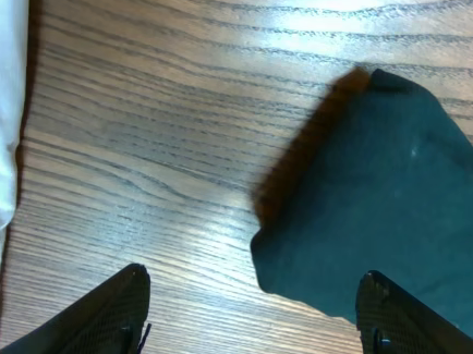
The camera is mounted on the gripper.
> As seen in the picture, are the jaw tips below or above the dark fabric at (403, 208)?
below
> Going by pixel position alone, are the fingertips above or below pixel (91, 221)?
below
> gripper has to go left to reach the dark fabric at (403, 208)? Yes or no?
no
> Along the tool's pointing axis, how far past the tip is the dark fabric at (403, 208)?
about 6 cm
